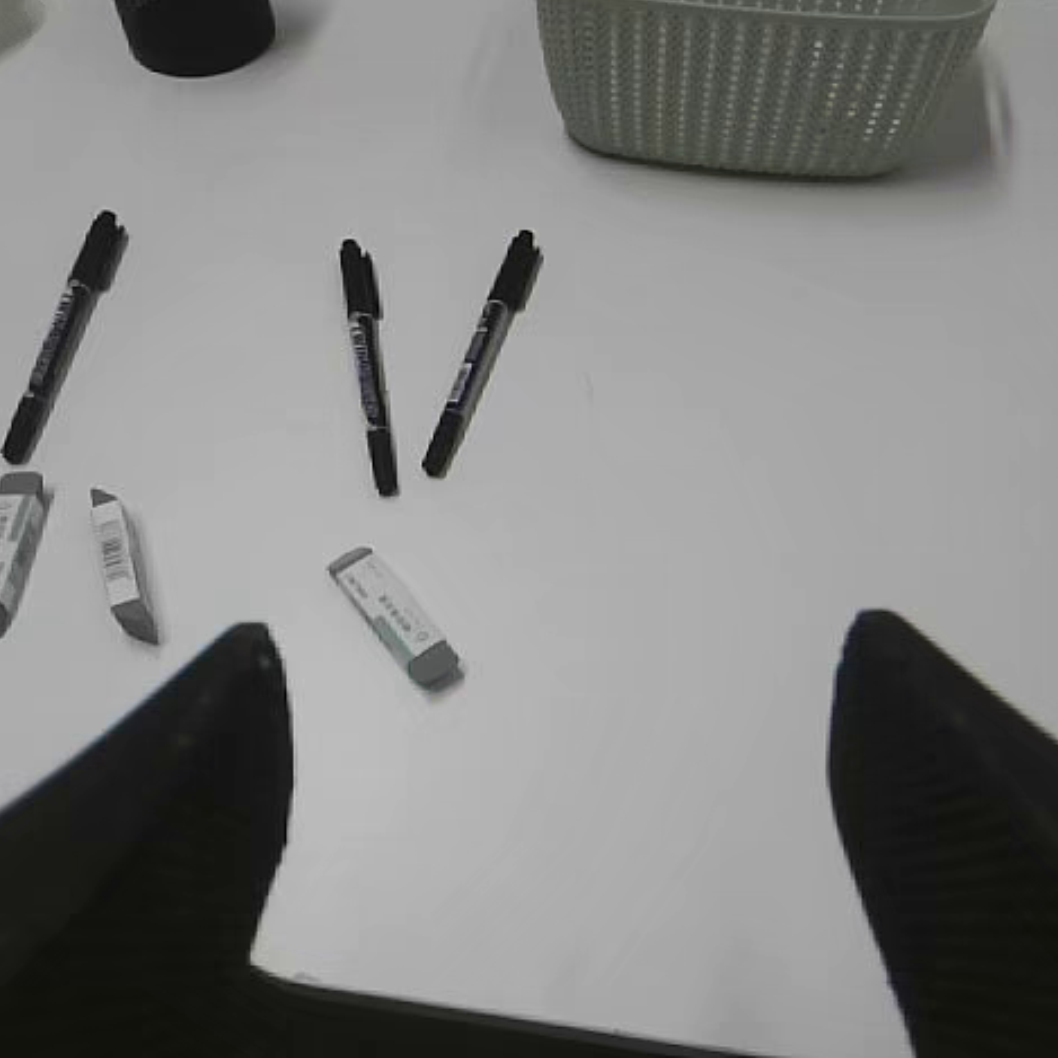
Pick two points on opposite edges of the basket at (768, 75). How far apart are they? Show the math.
Real size ≈ 17.6 cm
Edges: (549, 75), (953, 75)
Apparent size = 953 − 549 = 404 px
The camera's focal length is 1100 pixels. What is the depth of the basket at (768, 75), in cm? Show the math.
Depth = focal length × real size ÷ apparent size = 1100 × 17.6 ÷ 404 = 47.9 cm
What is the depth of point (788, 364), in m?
0.450
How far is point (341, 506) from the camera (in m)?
0.406
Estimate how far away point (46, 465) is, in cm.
41.8
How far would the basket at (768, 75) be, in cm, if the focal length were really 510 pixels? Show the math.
Depth = focal length × real size ÷ apparent size = 510 × 17.6 ÷ 404 = 22.2 cm
